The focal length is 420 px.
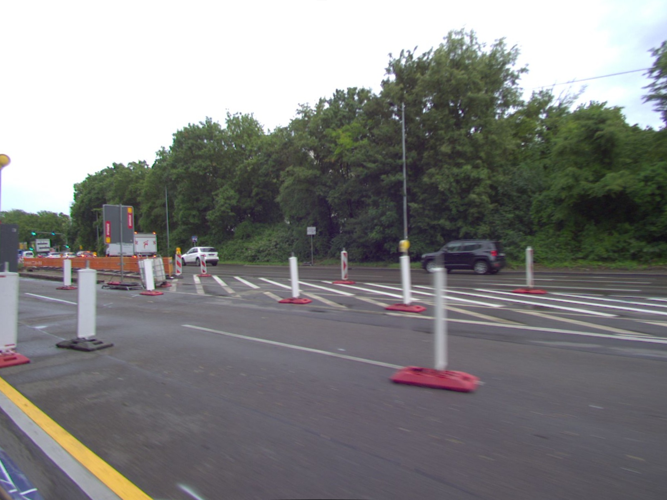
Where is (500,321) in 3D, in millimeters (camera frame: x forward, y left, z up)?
(8241, -3278, -1362)

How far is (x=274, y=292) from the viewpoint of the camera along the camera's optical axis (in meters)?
14.6

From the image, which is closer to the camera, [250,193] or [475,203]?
[475,203]

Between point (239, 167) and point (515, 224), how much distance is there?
106 ft

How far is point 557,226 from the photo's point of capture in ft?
75.2

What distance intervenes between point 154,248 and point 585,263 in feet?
141

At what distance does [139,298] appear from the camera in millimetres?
14346

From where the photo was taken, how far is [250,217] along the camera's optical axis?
4761cm

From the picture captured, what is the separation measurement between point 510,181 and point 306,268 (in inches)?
623

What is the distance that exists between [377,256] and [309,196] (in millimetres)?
13386

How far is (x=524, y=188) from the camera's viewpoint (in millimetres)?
24000

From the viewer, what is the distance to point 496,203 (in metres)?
26.5

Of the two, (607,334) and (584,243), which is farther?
(584,243)

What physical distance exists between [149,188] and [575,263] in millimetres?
54641

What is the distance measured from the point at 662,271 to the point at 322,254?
73.1ft

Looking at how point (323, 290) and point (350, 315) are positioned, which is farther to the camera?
point (323, 290)

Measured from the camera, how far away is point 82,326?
348 inches

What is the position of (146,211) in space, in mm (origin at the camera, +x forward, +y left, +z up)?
(59056, 26910, 5432)

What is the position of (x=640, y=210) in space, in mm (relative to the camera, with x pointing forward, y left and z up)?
(19863, -14397, 1820)

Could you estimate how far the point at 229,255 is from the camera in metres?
43.1

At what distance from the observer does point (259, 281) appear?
1991 cm

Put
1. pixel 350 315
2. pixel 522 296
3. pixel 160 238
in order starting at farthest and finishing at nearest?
1. pixel 160 238
2. pixel 522 296
3. pixel 350 315

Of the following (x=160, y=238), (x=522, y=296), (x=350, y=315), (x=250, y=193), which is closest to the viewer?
(x=350, y=315)
